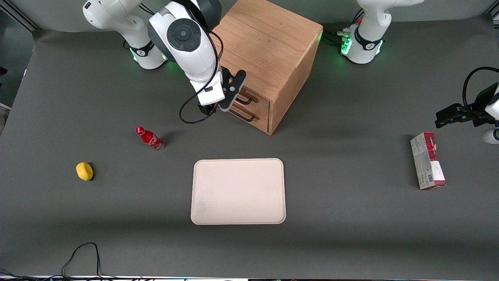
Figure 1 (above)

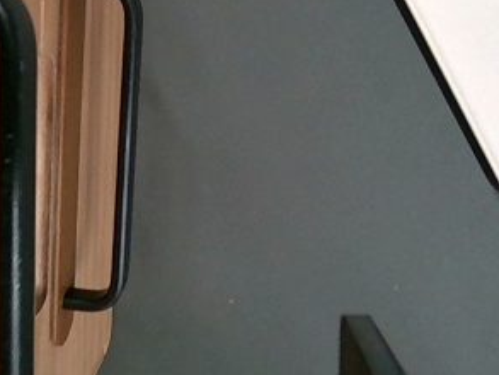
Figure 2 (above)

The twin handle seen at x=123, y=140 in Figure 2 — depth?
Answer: 13.0 inches
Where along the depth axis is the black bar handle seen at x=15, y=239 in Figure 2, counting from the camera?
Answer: 6.6 inches
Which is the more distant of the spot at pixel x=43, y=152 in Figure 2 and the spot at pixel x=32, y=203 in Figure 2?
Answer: The spot at pixel x=43, y=152 in Figure 2
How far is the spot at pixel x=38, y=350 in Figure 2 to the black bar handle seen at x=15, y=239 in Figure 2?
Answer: 6.4 inches
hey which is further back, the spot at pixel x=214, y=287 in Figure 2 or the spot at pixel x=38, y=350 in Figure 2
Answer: The spot at pixel x=214, y=287 in Figure 2
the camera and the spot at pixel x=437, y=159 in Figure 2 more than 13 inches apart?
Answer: Yes
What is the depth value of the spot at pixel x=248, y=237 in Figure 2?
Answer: 18.6 inches
